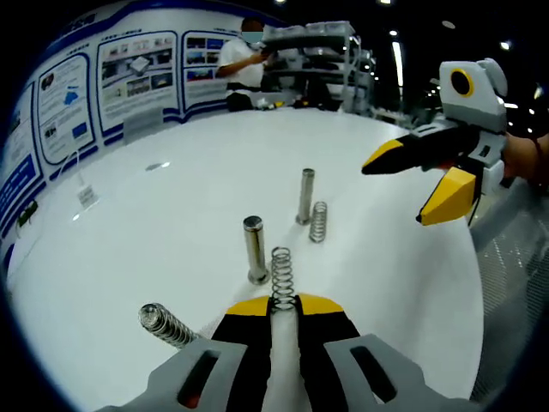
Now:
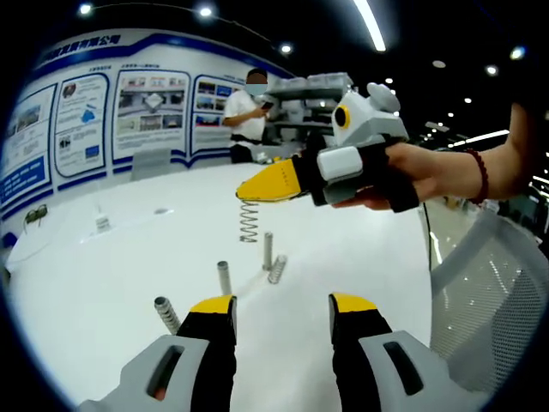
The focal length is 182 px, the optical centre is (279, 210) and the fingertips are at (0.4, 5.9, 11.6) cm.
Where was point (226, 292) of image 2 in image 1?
[257, 264]
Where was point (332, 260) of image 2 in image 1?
[379, 208]
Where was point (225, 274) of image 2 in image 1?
[255, 238]
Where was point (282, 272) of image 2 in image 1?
[325, 226]
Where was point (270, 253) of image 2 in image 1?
[309, 200]
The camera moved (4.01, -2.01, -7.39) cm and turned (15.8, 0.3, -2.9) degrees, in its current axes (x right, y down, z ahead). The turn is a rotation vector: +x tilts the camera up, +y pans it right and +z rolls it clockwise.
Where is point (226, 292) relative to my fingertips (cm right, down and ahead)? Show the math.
Match in image 1: (257, 264)
Lens distortion: too large to triangulate
Depth by eye ~ 18.2 cm
Right of the camera ~ -5.8 cm
Down from the camera ~ 9.1 cm
Offset = (right, down, depth) - fingertips = (-5.8, 9.1, 18.2) - (0.4, 5.9, 11.6) = (-6.2, 3.2, 6.6) cm
Between the fingers? no
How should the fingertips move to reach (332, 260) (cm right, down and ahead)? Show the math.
Match in image 1: (379, 208)
Lens distortion: too large to triangulate
Depth by eye ~ 28.4 cm
Right of the camera ~ 8.8 cm
Down from the camera ~ 8.3 cm
Offset = (right, down, depth) - fingertips = (8.8, 8.3, 28.4) - (0.4, 5.9, 11.6) = (8.4, 2.4, 16.8) cm
Between the fingers? no
